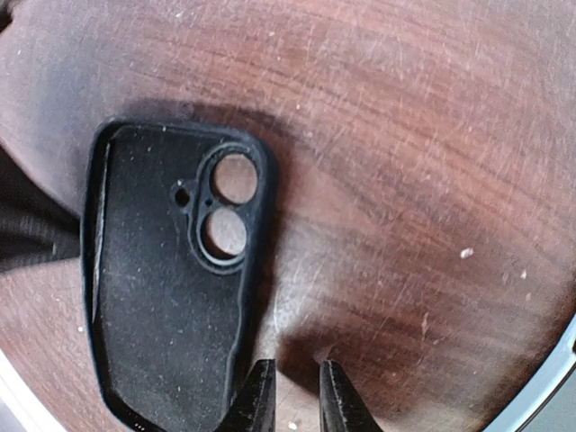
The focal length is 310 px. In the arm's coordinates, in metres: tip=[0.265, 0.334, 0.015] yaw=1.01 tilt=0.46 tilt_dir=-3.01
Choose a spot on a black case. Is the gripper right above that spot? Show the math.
Black case: at (168, 306)
Going straight down, the gripper lands at: (300, 371)
Gap right in the image ≈ -0.051 m
Gap up in the image ≈ 0.020 m
Image right, in the arm's axes = (cos(yaw), sin(yaw)) = (cos(1.01), sin(1.01)) = (0.532, 0.847)
Image up, in the arm's axes = (-sin(yaw), cos(yaw)) = (-0.847, 0.532)
Move = gap right * image right + gap up * image up = -0.051 * (0.532, 0.847) + 0.020 * (-0.847, 0.532) = (-0.044, -0.033) m
Target = tip + move = (0.265, 0.334) + (-0.044, -0.033) = (0.221, 0.301) m
Length of the move = sqrt((-0.044)^2 + (-0.033)^2) = 0.055 m
Lined up (within 0.02 m)? 0.055 >= 0.02, so no
